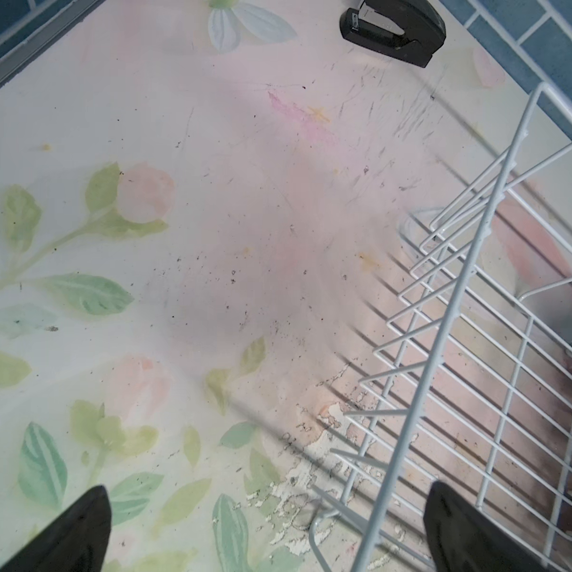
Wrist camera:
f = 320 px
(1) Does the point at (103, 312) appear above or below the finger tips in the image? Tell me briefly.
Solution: The point at (103, 312) appears above the finger tips in the image.
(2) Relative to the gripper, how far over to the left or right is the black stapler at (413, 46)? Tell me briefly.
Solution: Just about 15.7 cm right.
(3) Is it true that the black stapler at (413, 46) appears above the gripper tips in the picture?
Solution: Yes.
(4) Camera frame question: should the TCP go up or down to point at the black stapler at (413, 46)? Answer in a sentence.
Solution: Nudge it up.
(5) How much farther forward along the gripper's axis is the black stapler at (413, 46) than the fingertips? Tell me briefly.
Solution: Something like 34.8 cm.
